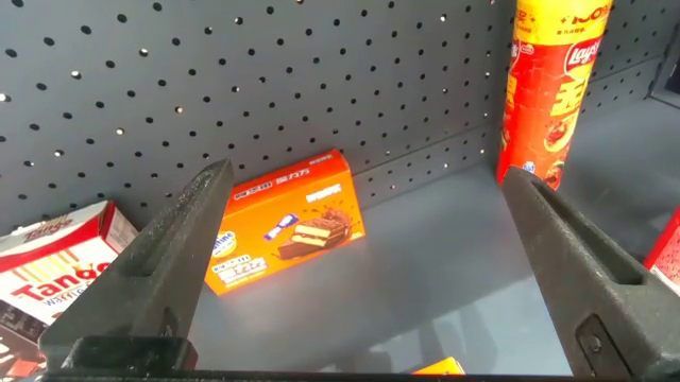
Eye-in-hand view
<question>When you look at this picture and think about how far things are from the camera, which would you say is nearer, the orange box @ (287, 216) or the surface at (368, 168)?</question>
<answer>That's the orange box @ (287, 216).</answer>
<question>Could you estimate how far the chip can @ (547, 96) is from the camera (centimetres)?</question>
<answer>About 30.0cm.</answer>
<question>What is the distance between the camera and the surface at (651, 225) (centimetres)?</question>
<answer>I'd estimate 35.1cm.</answer>
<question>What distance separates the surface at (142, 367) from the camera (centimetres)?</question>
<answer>Looks like 6.1cm.</answer>
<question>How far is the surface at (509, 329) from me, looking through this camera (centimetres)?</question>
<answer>I'd say 28.7cm.</answer>
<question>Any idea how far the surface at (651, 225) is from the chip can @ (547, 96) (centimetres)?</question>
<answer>Best guess: 18.8cm.</answer>
